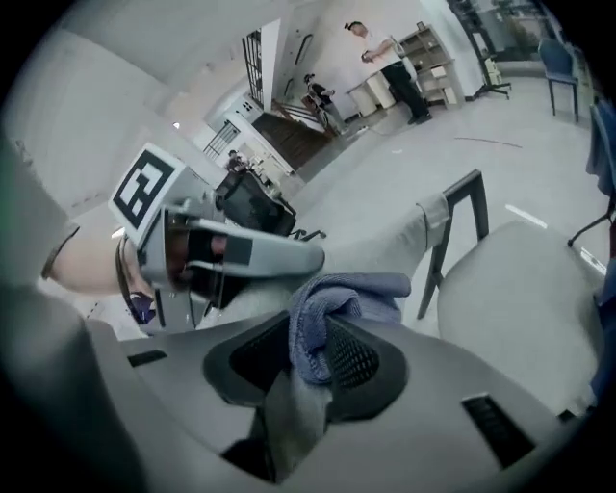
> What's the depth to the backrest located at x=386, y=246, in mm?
The camera is separated from the backrest located at x=386, y=246 by 195 mm.
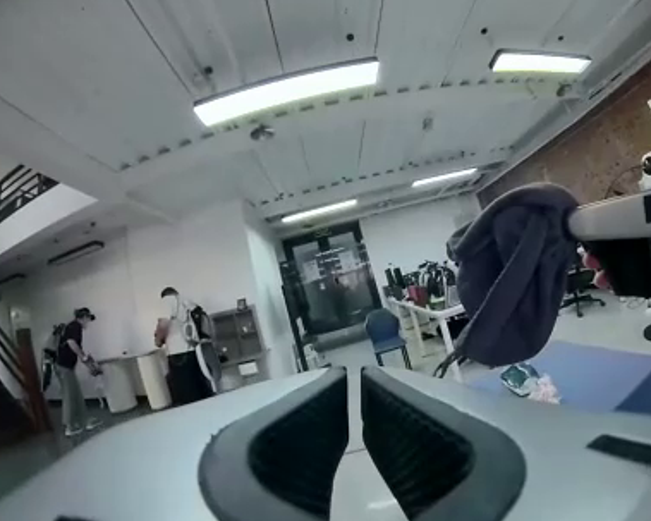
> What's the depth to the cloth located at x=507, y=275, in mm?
The camera is separated from the cloth located at x=507, y=275 by 146 mm.
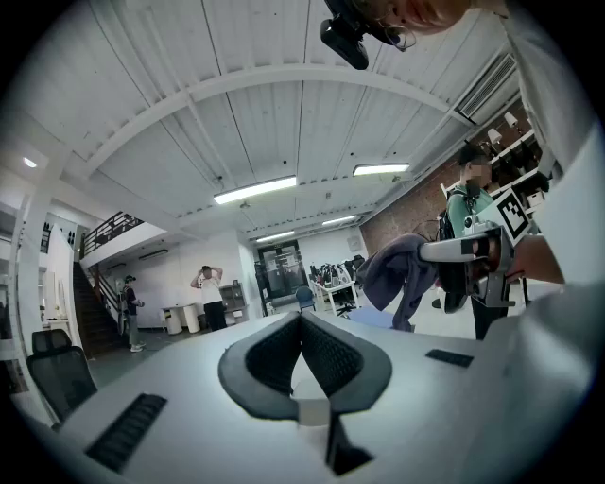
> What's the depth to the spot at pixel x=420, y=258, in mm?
The camera is separated from the spot at pixel x=420, y=258 by 171 mm.
